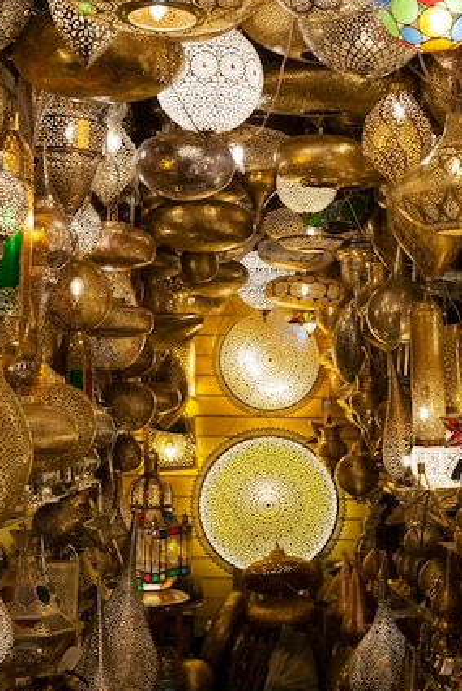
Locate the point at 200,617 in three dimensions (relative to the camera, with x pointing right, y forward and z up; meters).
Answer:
(-0.21, 8.56, -1.89)

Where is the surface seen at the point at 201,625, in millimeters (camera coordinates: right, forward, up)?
(-202, 8527, -1936)

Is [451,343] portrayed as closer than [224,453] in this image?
Yes

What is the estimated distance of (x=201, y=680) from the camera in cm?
768

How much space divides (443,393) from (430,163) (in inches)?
74.5

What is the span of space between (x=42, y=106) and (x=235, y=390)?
6503 millimetres

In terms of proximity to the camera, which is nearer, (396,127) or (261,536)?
(396,127)

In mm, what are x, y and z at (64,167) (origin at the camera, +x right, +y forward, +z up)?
(-284, 2110, 302)

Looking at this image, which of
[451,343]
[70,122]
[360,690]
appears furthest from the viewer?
[360,690]

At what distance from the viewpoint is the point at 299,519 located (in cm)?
845

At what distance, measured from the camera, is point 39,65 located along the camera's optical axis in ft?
5.02

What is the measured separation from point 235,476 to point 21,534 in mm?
5060

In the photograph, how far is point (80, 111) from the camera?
2057 mm

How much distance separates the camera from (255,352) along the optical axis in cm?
851

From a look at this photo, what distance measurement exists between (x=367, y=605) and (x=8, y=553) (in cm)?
344

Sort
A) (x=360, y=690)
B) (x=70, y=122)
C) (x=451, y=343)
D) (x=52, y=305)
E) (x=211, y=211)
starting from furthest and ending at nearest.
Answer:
1. (x=360, y=690)
2. (x=451, y=343)
3. (x=211, y=211)
4. (x=52, y=305)
5. (x=70, y=122)

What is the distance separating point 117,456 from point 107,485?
20 centimetres

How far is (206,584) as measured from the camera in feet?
28.0

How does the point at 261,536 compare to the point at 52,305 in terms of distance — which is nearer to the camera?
the point at 52,305

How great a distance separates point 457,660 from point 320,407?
4.59 meters

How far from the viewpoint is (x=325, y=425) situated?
8225 millimetres

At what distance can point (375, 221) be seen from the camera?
4144 millimetres

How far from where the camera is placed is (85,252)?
2.58 metres
